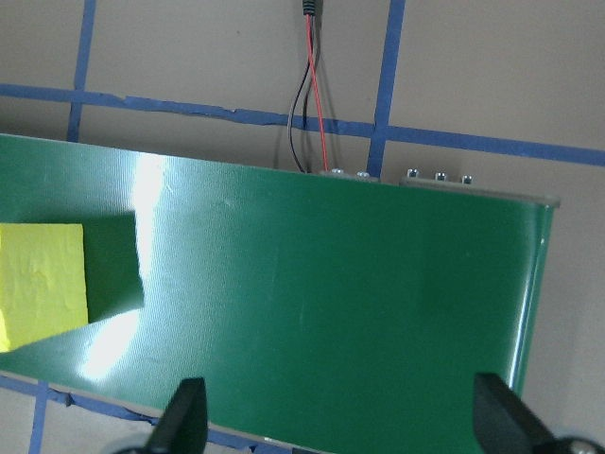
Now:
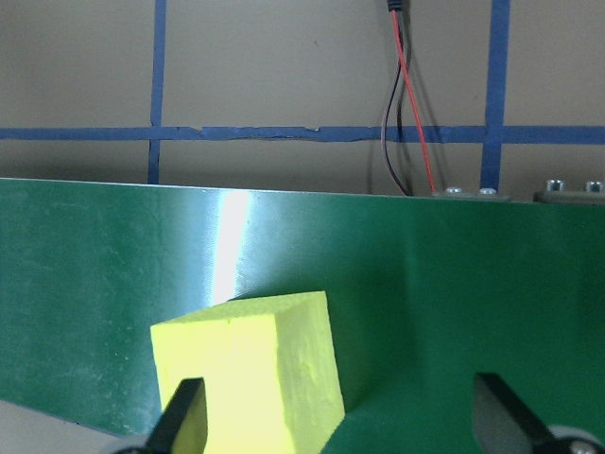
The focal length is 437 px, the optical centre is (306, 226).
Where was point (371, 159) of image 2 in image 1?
[279, 141]
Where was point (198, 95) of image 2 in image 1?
[125, 65]
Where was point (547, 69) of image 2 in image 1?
[425, 83]
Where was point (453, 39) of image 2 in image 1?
[354, 47]
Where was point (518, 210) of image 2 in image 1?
[381, 189]
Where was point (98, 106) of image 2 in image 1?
[20, 63]
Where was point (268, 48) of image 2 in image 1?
[195, 31]
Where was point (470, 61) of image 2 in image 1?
[366, 67]
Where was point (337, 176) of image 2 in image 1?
[248, 154]
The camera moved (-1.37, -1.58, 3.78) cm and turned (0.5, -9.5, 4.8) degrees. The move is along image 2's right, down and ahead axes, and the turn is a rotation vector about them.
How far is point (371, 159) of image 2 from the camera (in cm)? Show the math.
Same point in image 1: (279, 141)
Lens distortion: small
Without the rotation = (279, 141) rotated by (-0.5, 9.5, -4.8) degrees = (345, 144)
Disparity in x = 345 - 371 = -26 px
Pixels from centre = 345 - 306 = 39 px
Depth = (focal length · move right - pixels from centre · move ahead) / disparity = (437 · (-1.37) - 39 · 3.78) / (-26) = (-598.69 - 147.42) / (-26) = -746.11 / (-26) = 28.7 cm
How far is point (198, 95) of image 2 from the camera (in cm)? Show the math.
Same point in image 1: (125, 65)
Lens distortion: small
Without the rotation = (125, 65) rotated by (-0.5, 9.5, -4.8) degrees = (194, 90)
Disparity in y = 90 - 95 = -5 px, too small to triangulate
Estimated depth ≈ 32.3 cm
